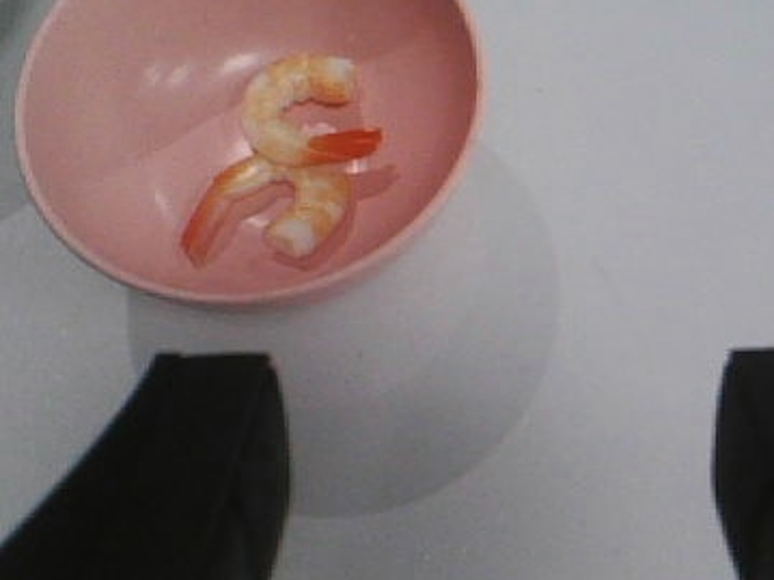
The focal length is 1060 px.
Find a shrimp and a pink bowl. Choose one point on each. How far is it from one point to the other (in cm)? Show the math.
Shrimp: pixel (302, 76), depth ≈ 35.8 cm
Pink bowl: pixel (141, 65), depth ≈ 34.3 cm
Difference across the image ≈ 5.0 cm
Depth difference = 35.8 − 34.3 = 1.5 cm
Total distance = √(difference across the image² + depth difference²) = √(5.0² + 1.5²) = 5.2 cm
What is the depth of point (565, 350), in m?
0.33
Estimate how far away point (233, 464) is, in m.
0.10
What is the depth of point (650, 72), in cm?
37.9
